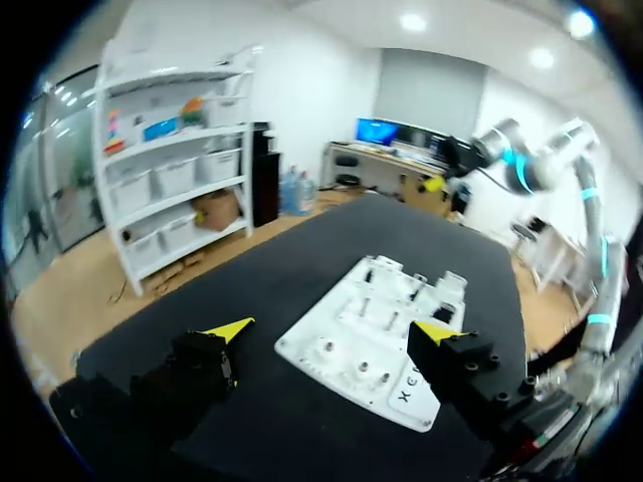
Relative to the spot at pixel 246,108, how far back does the spot at pixel 358,143 sit? In feet, please. No need to be exact.
5
Distance, the spot at pixel 358,143 to the spot at pixel 456,267? In feet, please. No need to be exact.
9
i need the depth for the spot at pixel 241,313
In feet, please. No need to be exact.
1
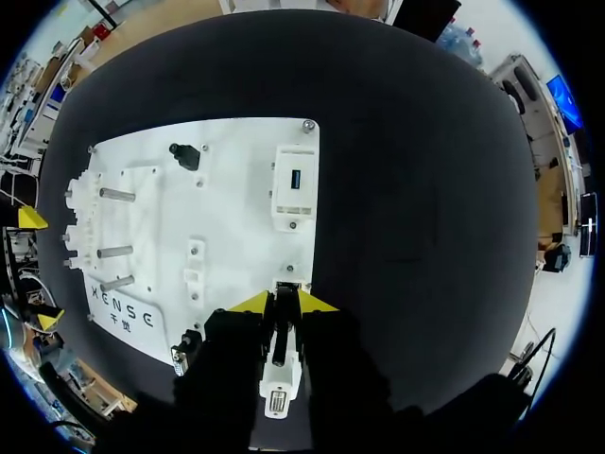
Distance, the spot at pixel 420,103 to the spot at pixel 140,188? In feet, please. No need to be exact.
1
